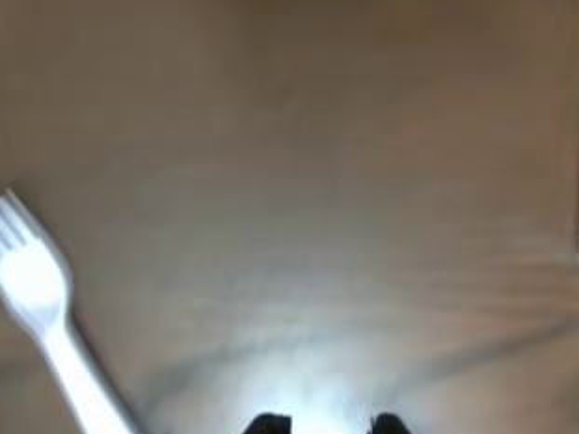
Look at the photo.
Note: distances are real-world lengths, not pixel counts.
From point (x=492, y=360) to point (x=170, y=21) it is 20.3 cm.
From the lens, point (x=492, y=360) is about 27.3 cm away.
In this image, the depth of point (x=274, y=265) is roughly 26.1 cm.
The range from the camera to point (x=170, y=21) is 24.2 cm.
